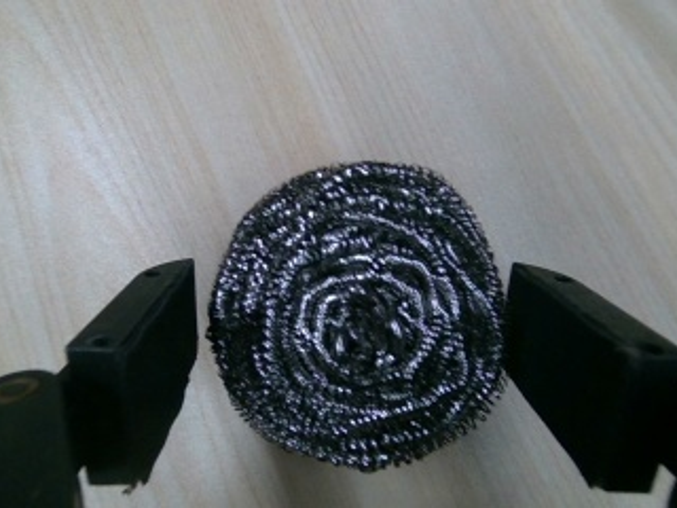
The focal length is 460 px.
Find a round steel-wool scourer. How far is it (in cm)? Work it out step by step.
Location: (356, 335)
Opposite edges: (355, 164), (355, 466)
Size in pixels = 466 − 164 = 302 px
Actual size ≈ 6.2 cm
Depth = focal length × actual size ÷ size in pixels = 460 × 6.2 ÷ 302 = 9.4 cm
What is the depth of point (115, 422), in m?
0.065
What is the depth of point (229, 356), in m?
0.096
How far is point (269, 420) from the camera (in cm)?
9.6
